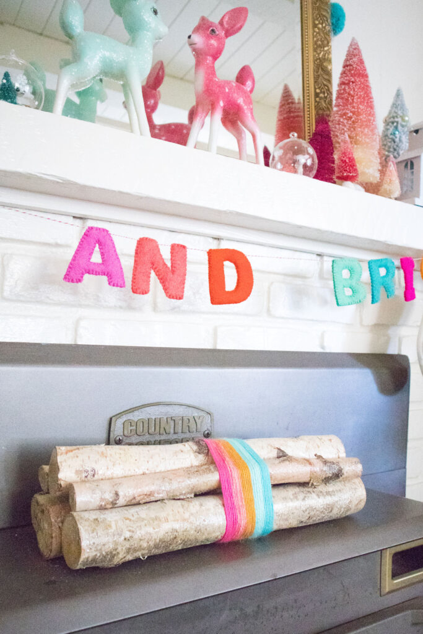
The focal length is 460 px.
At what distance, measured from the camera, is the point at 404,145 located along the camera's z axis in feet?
3.32

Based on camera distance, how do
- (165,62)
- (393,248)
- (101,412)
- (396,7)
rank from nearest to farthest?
(101,412)
(165,62)
(393,248)
(396,7)

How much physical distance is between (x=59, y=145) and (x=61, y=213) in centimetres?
14

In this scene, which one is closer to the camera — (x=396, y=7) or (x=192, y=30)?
(x=192, y=30)

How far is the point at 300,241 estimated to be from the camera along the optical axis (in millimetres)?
954

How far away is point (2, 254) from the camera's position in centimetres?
72

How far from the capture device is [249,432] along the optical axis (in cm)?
79

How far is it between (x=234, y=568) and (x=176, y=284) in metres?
0.39

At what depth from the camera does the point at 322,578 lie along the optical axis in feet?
1.77

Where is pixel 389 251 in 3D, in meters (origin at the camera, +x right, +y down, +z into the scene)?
(0.40, -0.15, 1.03)

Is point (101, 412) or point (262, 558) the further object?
point (101, 412)

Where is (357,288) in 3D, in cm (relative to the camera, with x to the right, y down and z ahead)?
(27, -5, 87)

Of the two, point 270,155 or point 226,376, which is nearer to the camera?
point 226,376

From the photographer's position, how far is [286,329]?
0.97 meters

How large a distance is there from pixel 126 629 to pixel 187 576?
0.26 feet

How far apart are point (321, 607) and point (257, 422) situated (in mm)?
309

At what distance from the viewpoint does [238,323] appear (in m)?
0.92

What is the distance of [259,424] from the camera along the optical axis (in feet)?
2.64

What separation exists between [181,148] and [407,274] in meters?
0.53

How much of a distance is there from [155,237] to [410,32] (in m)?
1.04

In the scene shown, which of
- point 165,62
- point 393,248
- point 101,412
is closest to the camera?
point 101,412

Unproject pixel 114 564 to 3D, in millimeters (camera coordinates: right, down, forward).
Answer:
(-100, 254, 476)

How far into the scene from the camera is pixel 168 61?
85cm
